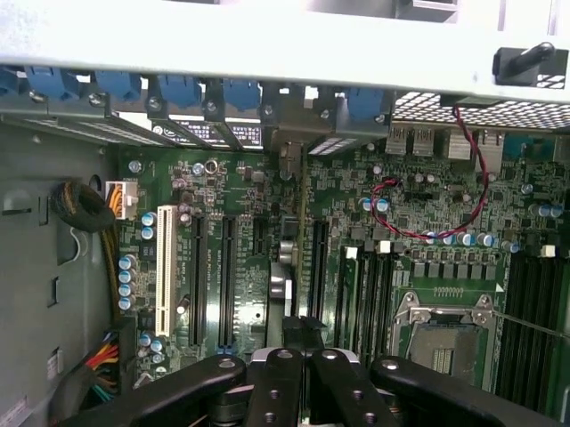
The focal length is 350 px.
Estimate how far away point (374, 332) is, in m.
0.248
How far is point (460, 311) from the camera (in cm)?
24.7
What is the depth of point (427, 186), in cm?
24.0
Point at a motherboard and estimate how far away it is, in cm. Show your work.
Position in the image: (420, 300)
Opposite edges: (131, 255), (511, 269)
Size in pixels = sqrt((511 - 131)^2 + (269 - 255)^2) = 380 px
Physical size ≈ 26.8 cm
Distance from the camera = focal length * physical size / size in pixels = 350 * 26.8 / 380 = 24.7 cm
